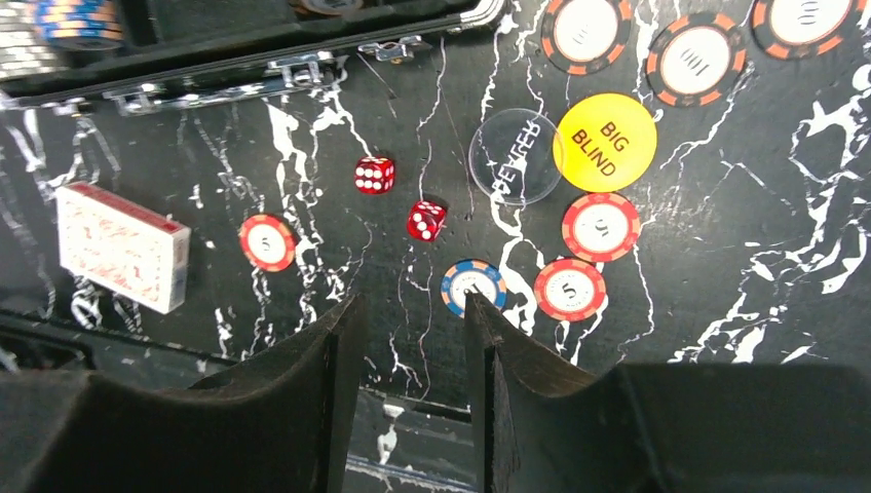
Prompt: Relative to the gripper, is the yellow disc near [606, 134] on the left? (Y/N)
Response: N

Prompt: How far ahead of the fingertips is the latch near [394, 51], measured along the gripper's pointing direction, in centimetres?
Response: Still 11.0 centimetres.

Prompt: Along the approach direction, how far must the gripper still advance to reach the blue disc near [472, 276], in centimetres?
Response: 7.8 centimetres or so.

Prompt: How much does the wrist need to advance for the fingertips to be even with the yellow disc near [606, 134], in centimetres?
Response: Around 10.2 centimetres forward.

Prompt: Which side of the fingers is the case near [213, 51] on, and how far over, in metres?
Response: Something like 0.098 metres to the left.

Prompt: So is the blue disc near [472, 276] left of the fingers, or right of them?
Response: Right, I think.

